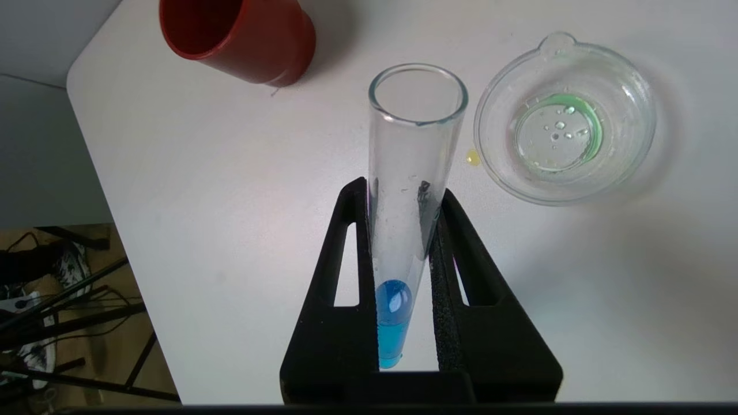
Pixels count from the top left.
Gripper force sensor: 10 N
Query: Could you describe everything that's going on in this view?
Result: A black gripper holds a clear glass tube with some blue liquid at the bottom, above a white table. A red cup sits near the top and a clear round dish with a greenish liquid or tint is at the upper right. Past the table's edge on the left, there is a brown floor with cables, dark bars and what looks like a shoe.
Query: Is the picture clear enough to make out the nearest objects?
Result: Yes, the nearby objects are reasonably sharp and evenly lit, with only soft shadows.
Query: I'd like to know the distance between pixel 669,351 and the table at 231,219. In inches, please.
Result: About 13.4 inches.
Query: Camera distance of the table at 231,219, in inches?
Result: About 13.8 inches.
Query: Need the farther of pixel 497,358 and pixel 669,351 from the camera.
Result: Pixel 669,351.
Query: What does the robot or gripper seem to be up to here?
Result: It seems to be handling a tube of liquid, perhaps to pour it or move it.
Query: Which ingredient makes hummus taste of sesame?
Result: Tahini
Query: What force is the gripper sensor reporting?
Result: The gripper force sensor is reporting 10 N.
